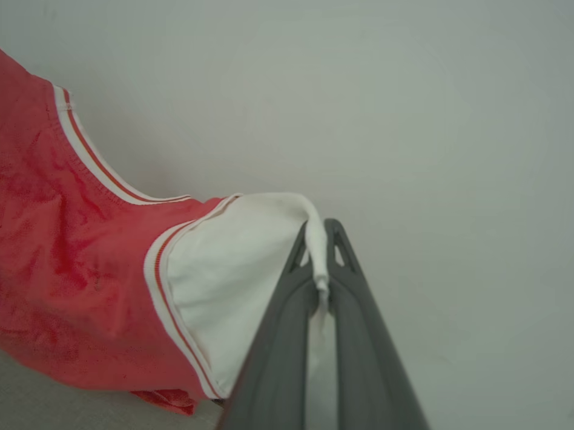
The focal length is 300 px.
### Please report the distance between the lens and the surface at [297, 40]. Answer in millimetres. No need to be exact.
around 231mm

### What's the as-the-crow-flies distance from the surface at [297, 40] to the surface at [440, 66]? Answer in millimetres. No need to be exact.
around 111mm

### Camera-to-surface at [475, 293] range? Answer in millimetres. No need to be exact.
around 284mm

